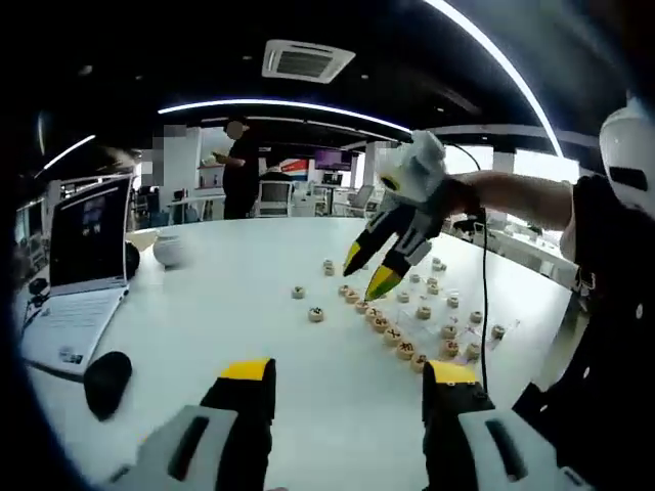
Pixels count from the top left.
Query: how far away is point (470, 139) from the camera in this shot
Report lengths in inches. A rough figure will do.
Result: 149 inches
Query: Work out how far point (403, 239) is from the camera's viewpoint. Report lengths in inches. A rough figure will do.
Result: 10 inches
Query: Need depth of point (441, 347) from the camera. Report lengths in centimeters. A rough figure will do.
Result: 27 centimeters
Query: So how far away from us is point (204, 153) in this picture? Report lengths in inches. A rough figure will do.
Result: 118 inches
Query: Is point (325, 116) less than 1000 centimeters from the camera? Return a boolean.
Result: true
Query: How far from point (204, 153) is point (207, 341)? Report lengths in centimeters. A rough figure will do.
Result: 425 centimeters
